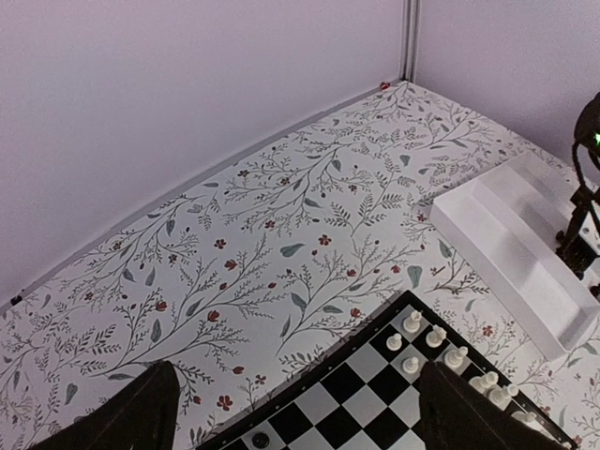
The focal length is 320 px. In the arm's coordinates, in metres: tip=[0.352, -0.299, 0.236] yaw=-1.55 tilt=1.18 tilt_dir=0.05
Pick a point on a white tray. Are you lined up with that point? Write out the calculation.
White tray: at (502, 219)
Where the gripper would land if lowered vertically: (315, 431)
Offset right in the picture ≈ 0.282 m
Offset up in the picture ≈ 0.246 m
Picture right, in the arm's axes = (cos(yaw), sin(yaw)) = (cos(-1.55), sin(-1.55)) = (0.021, -1.000)
Picture up, in the arm's axes = (-sin(yaw), cos(yaw)) = (1.000, 0.021)
Move = offset right × picture right + offset up × picture up = 0.282 × (0.021, -1.000) + 0.246 × (1.000, 0.021) = (0.252, -0.277) m
Target = tip + move = (0.352, -0.299) + (0.252, -0.277) = (0.604, -0.576) m
Length of the move = √(0.252² + (-0.277)²) = 0.374 m
Lined up (within 0.02 m)? 0.374 ≥ 0.02, so no
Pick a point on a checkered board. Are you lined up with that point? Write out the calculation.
Checkered board: at (354, 402)
Where the gripper would land if lowered vertically: (315, 431)
Offset right in the picture ≈ 0.039 m
Offset up in the picture ≈ 0.027 m
Picture right, in the arm's axes = (cos(yaw), sin(yaw)) = (cos(-1.55), sin(-1.55)) = (0.021, -1.000)
Picture up, in the arm's axes = (-sin(yaw), cos(yaw)) = (1.000, 0.021)
Move = offset right × picture right + offset up × picture up = 0.039 × (0.021, -1.000) + 0.027 × (1.000, 0.021) = (0.028, -0.038) m
Target = tip + move = (0.352, -0.299) + (0.028, -0.038) = (0.380, -0.337) m
Length of the move = √(0.028² + (-0.038)²) = 0.047 m
Lined up (within 0.02 m)? 0.047 ≥ 0.02, so no
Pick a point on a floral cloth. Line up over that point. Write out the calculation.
Floral cloth: at (234, 283)
Where the gripper would land if lowered vertically: (315, 431)
Offset right in the picture ≈ -0.095 m
Offset up in the picture ≈ 0.177 m
Picture right, in the arm's axes = (cos(yaw), sin(yaw)) = (cos(-1.55), sin(-1.55)) = (0.021, -1.000)
Picture up, in the arm's axes = (-sin(yaw), cos(yaw)) = (1.000, 0.021)
Move = offset right × picture right + offset up × picture up = -0.095 × (0.021, -1.000) + 0.177 × (1.000, 0.021) = (0.175, 0.099) m
Target = tip + move = (0.352, -0.299) + (0.175, 0.099) = (0.527, -0.200) m
Length of the move = √(0.175² + 0.099²) = 0.201 m
Lined up to begin with (within 0.02 m)? 0.201 ≥ 0.02, so no
